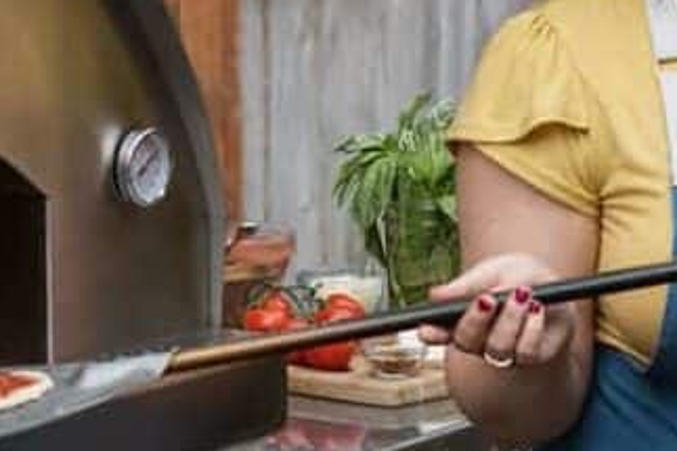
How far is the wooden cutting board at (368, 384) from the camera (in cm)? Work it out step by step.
Opposite edges: (287, 374), (446, 387)
Actual size: about 15.1 cm
Size in the image = sqrt((446 - 287)^2 + (387 - 374)^2) = 160 px
Focal length: about 3880 px
Depth = focal length * actual size / size in the image = 3880 * 15.1 / 160 = 366.2 cm
